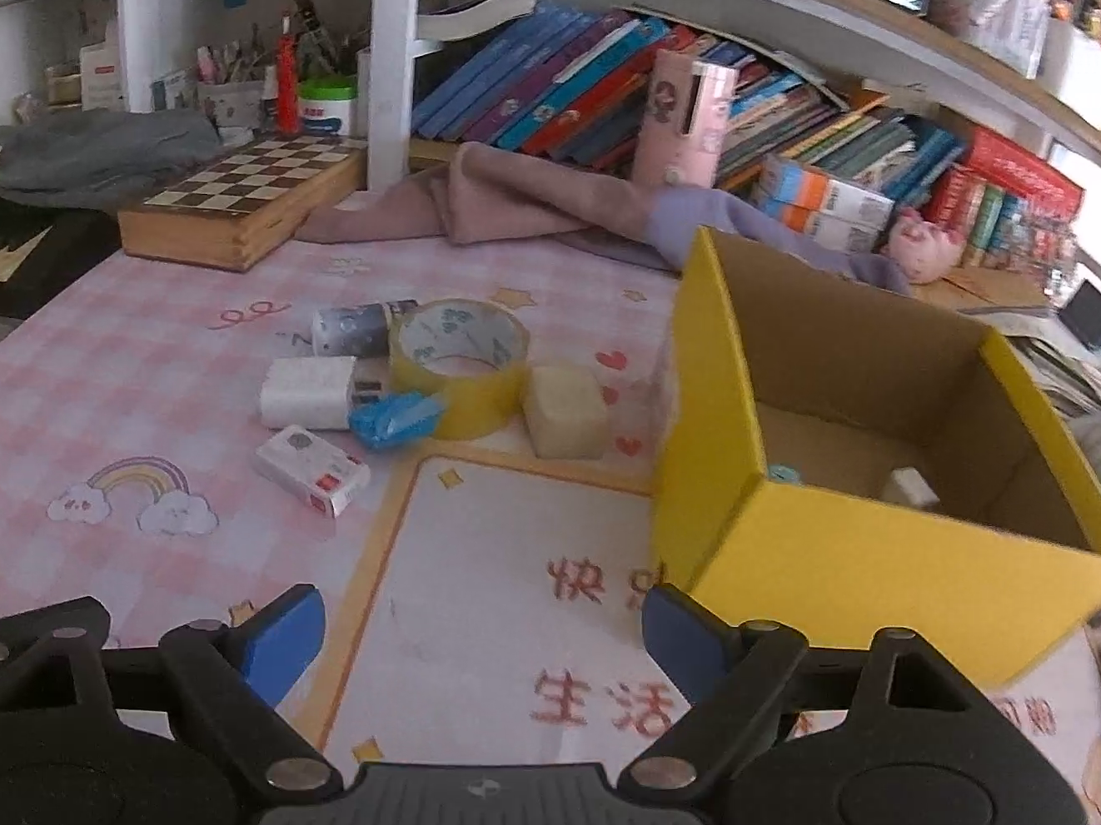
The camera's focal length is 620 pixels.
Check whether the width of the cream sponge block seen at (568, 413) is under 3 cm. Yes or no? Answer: no
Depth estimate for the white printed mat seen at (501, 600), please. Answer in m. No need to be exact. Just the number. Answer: 0.28
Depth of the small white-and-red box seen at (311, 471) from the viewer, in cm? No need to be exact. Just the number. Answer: 31
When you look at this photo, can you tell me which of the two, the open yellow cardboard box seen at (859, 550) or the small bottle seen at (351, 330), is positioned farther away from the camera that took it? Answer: small bottle
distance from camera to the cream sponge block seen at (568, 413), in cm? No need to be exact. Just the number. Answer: 35
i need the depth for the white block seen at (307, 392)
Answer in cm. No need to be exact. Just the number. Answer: 34
